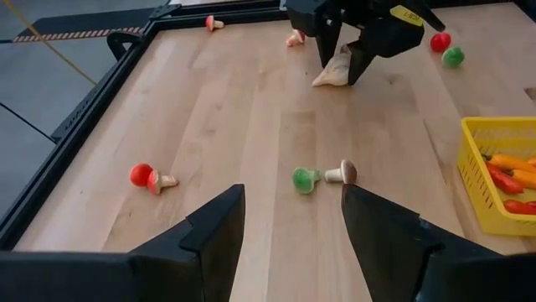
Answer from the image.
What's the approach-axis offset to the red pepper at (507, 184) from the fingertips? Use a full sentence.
Depth-wise, along the approach, the red pepper at (507, 184) lies in front of the fingers by 14.8 cm.
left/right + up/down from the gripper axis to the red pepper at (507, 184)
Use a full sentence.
The alignment correction needed for the red pepper at (507, 184) in the gripper frame is 22.8 cm to the right and 6.6 cm down.
